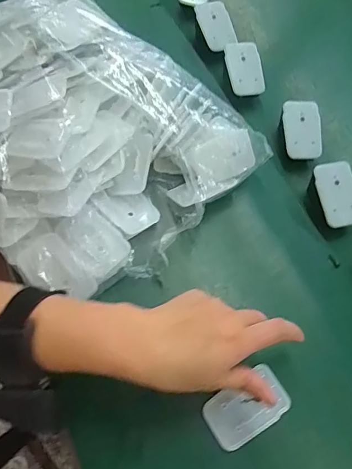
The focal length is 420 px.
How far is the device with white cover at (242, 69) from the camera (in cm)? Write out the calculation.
Endpoints: (239, 42), (250, 96)
Actual span ≈ 6.8 cm
Span in the image = √((250 − 239)² + (96 − 42)²) = 55 px
Depth = focal length × actual span / span in the image = 420 × 6.8 / 55 = 51.9 cm
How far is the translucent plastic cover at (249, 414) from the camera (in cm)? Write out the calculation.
Endpoints: (211, 432), (281, 383)
Actual span ≈ 7.2 cm
Span in the image = √((281 − 211)² + (432 − 383)²) = 85 px
Depth = focal length × actual span / span in the image = 420 × 7.2 / 85 = 35.6 cm
